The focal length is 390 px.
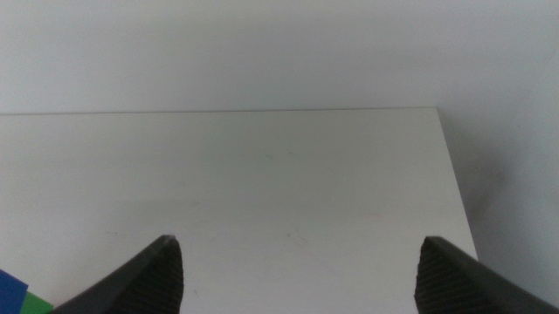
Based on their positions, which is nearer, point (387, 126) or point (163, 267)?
point (163, 267)

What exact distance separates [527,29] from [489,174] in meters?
0.292

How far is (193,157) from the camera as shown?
1.947 feet

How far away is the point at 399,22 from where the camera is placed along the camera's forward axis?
0.509 m

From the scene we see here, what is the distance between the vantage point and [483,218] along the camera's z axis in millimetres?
756

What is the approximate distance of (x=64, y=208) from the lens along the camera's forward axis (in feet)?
1.829

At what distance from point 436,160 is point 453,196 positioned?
60 millimetres

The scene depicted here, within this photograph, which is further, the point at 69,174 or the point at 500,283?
the point at 69,174

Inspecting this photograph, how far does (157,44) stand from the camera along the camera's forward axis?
1.814 ft

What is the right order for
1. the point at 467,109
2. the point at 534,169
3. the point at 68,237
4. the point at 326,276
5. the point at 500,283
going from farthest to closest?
the point at 467,109
the point at 534,169
the point at 68,237
the point at 326,276
the point at 500,283

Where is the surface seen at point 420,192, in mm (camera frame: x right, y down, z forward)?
(197, 45, 532)

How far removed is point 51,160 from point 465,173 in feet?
2.396

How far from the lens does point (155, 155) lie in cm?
60.1

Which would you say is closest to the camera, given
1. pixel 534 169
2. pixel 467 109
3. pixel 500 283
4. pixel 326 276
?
pixel 500 283

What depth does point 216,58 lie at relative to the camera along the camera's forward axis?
566 mm

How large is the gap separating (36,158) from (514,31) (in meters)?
0.707

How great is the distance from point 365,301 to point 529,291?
0.312m

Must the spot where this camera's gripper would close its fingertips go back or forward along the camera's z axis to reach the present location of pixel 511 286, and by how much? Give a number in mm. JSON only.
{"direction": "back", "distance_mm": 31}

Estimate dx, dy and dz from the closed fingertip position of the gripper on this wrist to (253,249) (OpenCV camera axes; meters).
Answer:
(-0.033, 0.084, 0.383)

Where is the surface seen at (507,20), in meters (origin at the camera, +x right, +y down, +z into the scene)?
(0.296, -0.176, 0.502)

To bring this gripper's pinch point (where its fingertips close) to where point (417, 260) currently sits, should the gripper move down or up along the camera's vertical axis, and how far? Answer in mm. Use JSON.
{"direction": "down", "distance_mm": 90}

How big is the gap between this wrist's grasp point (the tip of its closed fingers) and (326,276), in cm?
37.7

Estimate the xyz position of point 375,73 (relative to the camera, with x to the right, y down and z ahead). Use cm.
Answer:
(14.8, -12.5, 57.7)

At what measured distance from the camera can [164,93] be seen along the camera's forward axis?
624 millimetres

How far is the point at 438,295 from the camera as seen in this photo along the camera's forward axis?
10.5 centimetres

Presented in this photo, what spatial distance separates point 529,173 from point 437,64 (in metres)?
0.223

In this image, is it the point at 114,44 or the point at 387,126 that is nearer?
the point at 114,44
